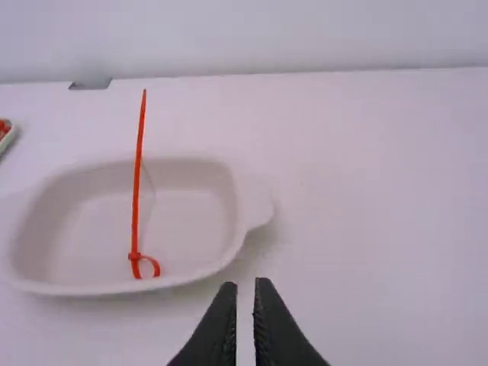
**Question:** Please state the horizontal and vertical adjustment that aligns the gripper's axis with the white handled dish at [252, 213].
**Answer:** Right by 1 centimeter and down by 6 centimeters.

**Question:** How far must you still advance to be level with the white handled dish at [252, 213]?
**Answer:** 15 centimeters.

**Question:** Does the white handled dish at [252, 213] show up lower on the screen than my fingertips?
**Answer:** No.

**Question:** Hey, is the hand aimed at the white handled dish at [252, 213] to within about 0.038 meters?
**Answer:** No.

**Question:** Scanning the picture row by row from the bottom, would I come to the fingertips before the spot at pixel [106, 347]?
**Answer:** No.

